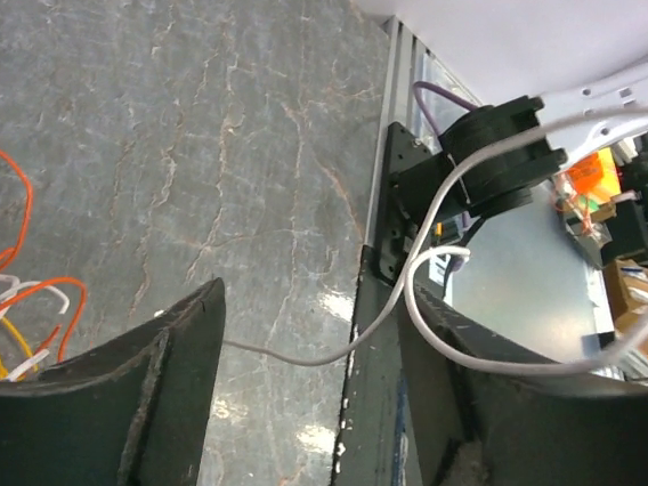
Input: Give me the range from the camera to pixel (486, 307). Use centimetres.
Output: 51 centimetres
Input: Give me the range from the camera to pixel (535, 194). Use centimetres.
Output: 74 centimetres
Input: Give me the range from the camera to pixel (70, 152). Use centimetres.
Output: 26 centimetres
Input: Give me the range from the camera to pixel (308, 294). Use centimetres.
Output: 35 centimetres
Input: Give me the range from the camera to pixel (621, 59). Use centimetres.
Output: 63 centimetres
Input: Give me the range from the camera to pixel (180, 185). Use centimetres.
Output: 30 centimetres
